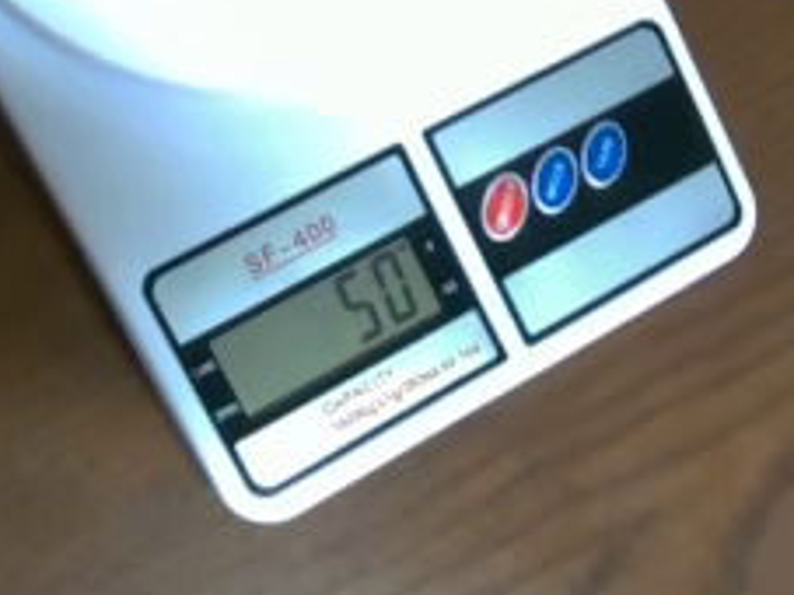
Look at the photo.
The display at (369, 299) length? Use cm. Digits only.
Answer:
5.1
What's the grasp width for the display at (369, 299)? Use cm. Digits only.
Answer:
1.9
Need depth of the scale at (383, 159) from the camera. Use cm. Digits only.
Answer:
25.5
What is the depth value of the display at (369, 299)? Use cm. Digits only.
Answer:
25.4
